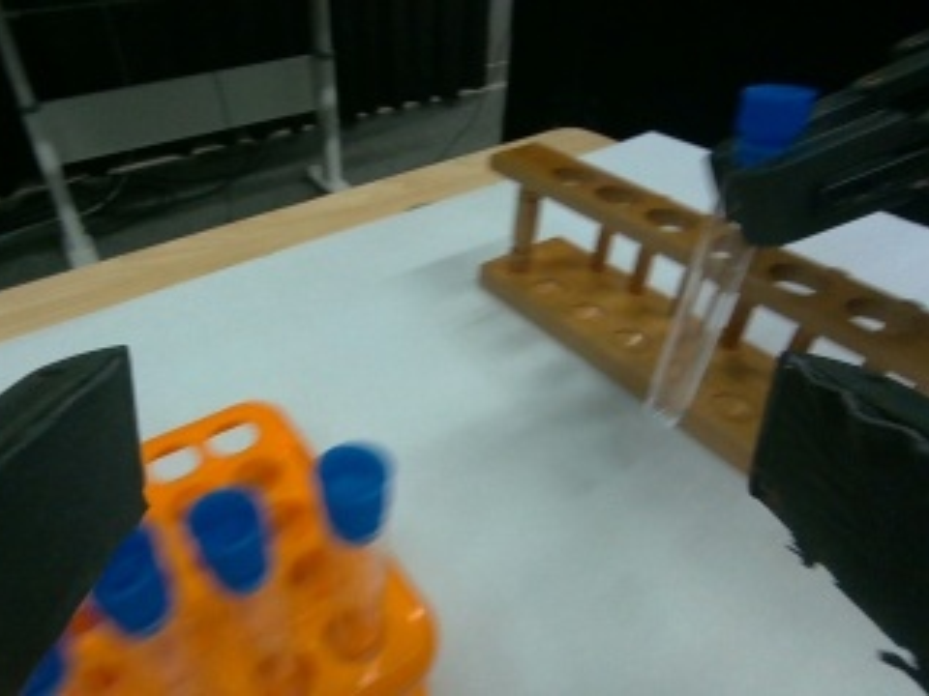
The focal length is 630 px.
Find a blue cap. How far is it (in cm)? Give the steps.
Location: (224, 517)
Opposite edges: (212, 495), (257, 586)
Span in pixels = √((257 - 212)² + (586 - 495)²) = 102 px
True span ≈ 2.1 cm
Depth = focal length × true span / span in pixels = 630 × 2.1 / 102 = 13.0 cm
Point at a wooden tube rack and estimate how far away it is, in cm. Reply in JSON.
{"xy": [593, 303], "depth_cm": 35.5}
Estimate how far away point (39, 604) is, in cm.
6.4
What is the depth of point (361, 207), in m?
0.532
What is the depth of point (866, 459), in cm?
6.8
